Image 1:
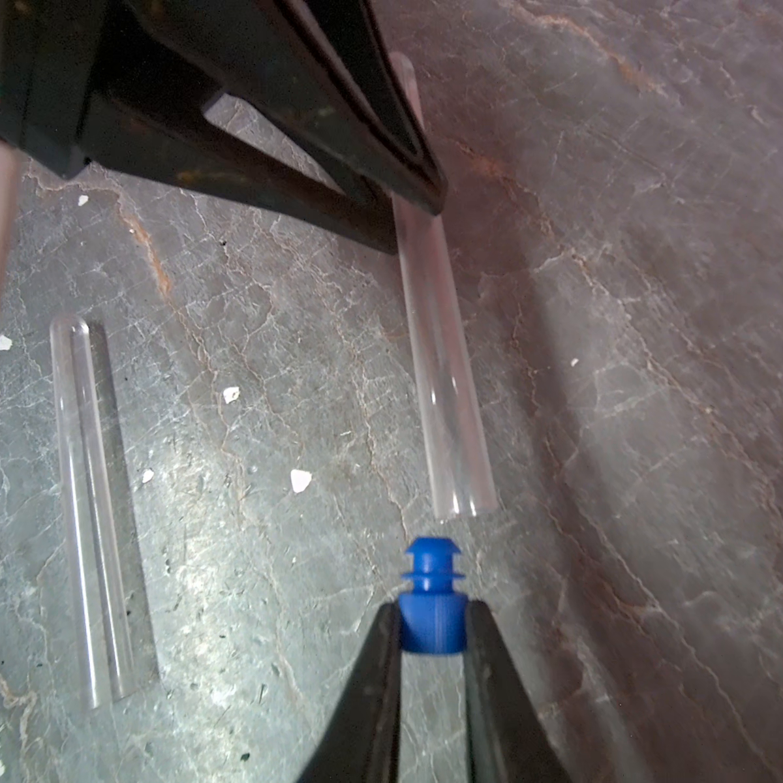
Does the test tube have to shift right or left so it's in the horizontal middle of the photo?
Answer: right
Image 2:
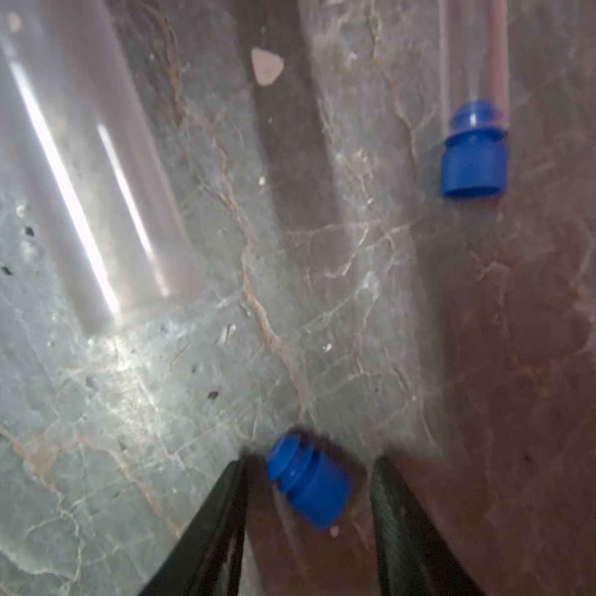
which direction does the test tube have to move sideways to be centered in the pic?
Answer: left
